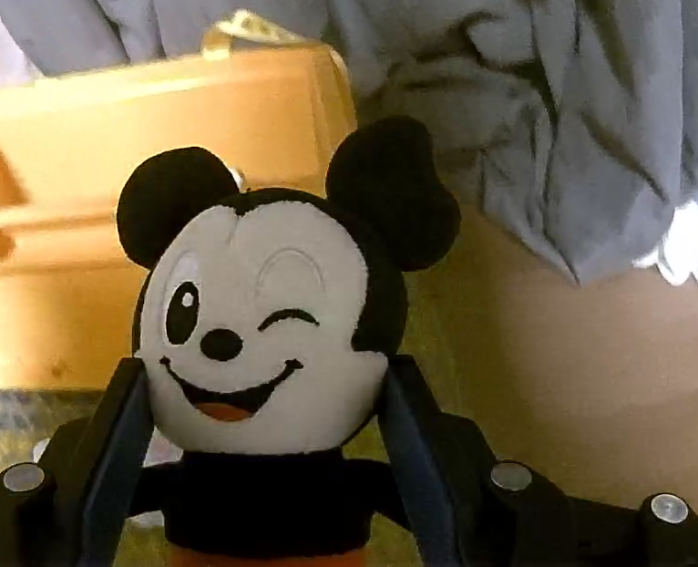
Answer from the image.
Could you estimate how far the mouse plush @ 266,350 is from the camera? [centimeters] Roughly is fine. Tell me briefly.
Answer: 10 cm.
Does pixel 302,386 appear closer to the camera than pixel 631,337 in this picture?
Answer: yes
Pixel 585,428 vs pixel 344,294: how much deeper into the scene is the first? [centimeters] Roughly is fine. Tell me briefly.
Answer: Something like 20 cm.
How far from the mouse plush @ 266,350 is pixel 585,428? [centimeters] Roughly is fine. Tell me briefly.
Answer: ~27 cm
